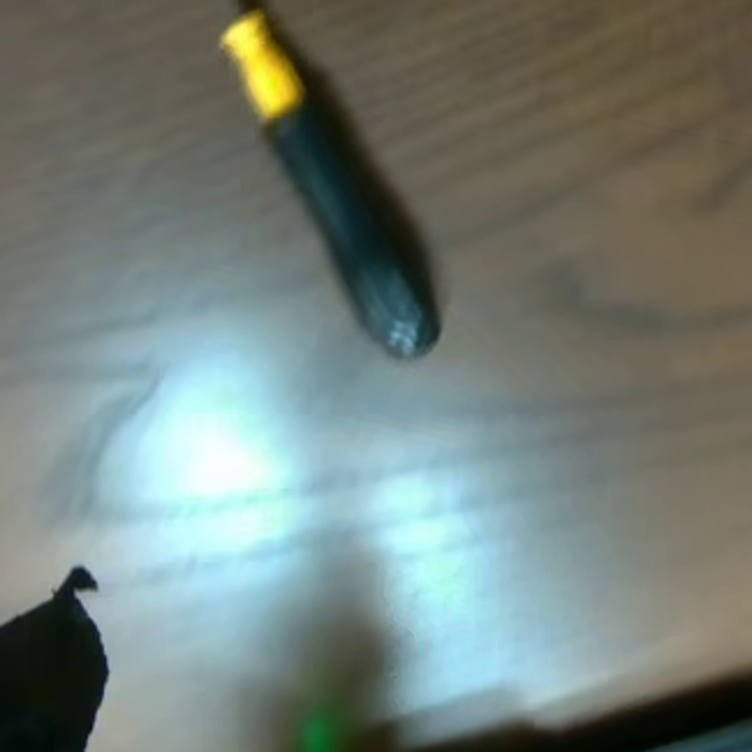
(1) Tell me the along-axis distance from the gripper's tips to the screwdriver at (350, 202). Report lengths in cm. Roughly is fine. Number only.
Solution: 13
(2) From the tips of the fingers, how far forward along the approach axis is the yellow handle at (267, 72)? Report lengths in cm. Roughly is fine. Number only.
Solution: 13
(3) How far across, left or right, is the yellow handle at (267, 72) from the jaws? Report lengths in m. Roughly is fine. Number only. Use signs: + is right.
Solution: -0.05
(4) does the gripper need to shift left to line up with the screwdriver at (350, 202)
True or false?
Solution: True.
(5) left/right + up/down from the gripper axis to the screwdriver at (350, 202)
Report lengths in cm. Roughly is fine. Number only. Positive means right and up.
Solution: -3, 3
